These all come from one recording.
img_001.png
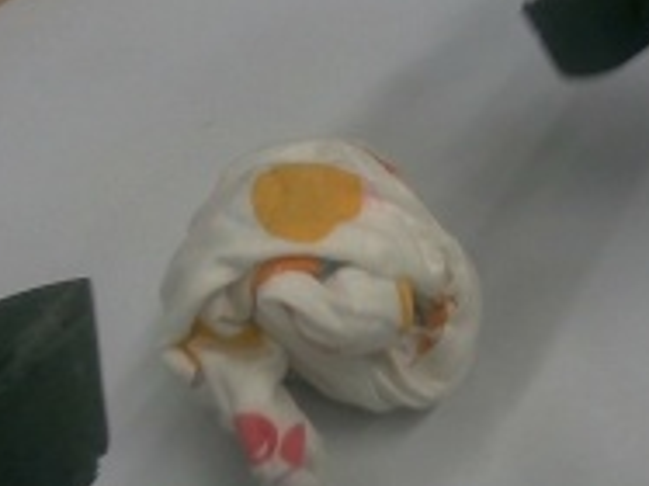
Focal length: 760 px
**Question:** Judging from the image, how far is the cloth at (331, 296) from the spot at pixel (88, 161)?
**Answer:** The distance is about 16.6 cm.

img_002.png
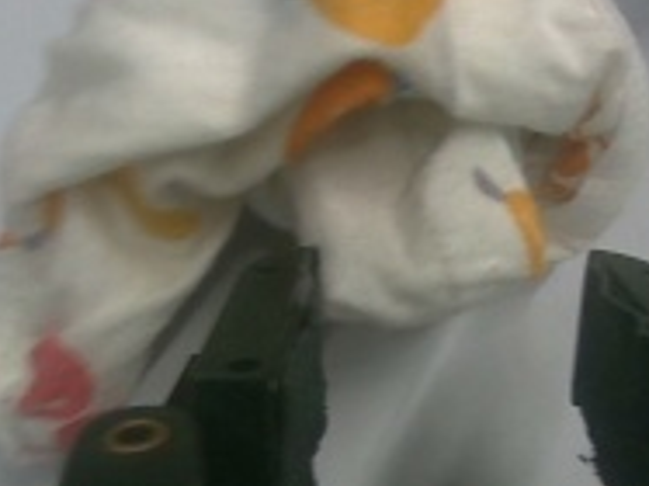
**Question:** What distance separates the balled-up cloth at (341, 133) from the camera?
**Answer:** 9.6 cm from the camera.

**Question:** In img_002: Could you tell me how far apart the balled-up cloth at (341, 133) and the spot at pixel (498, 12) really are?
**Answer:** About 2.4 cm.

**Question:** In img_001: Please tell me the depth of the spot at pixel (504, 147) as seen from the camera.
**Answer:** 28.7 cm or so.

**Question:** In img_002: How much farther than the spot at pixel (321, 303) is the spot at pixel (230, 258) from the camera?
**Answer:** 4.1 cm, approximately.

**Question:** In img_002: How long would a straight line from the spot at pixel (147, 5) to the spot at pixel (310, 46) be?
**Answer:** They're about 2.0 cm apart.

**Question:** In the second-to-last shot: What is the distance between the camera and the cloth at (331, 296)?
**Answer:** Somewhere near 17.0 cm.

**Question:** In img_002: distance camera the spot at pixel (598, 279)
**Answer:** It's about 9.3 cm away.

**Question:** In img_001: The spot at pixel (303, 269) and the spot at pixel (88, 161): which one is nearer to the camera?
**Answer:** Should be the spot at pixel (303, 269).

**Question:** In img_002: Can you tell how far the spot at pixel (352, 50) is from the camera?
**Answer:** 9.1 cm, roughly.

